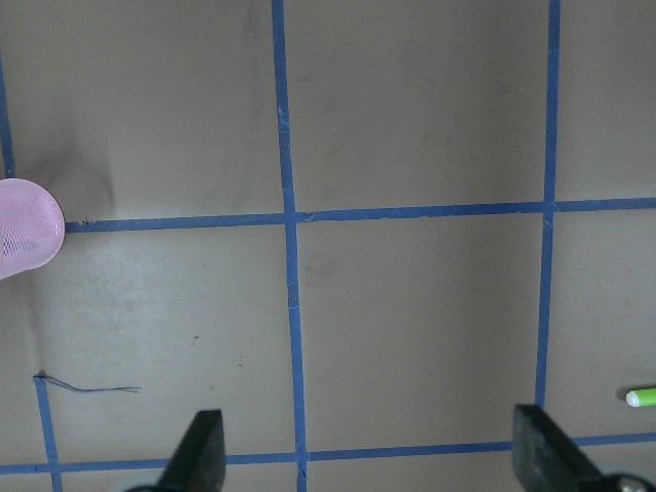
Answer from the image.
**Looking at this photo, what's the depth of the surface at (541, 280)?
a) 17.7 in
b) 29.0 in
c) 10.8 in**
a) 17.7 in

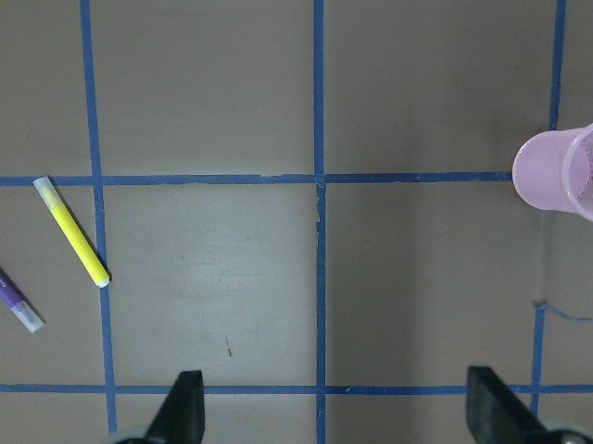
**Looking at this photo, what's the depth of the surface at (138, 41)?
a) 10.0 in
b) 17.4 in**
b) 17.4 in

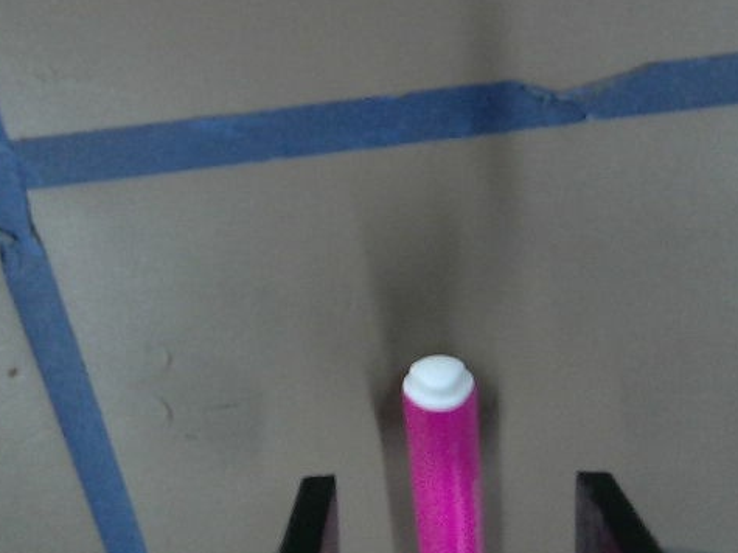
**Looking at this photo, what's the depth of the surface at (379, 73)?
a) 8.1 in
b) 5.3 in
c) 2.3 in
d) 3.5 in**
b) 5.3 in

